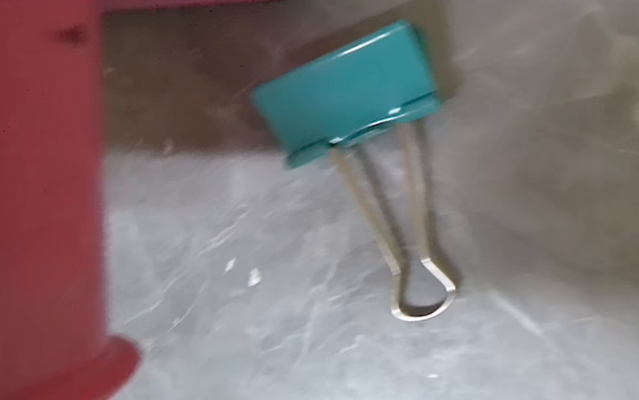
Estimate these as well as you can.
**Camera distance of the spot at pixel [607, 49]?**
13.6 centimeters

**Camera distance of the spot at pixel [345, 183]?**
17.7 centimeters

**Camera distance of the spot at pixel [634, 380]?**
13.7 centimeters

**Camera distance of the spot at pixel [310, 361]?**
18.6 centimeters

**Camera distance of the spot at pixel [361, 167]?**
17.5 centimeters

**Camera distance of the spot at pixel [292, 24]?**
18.5 centimeters

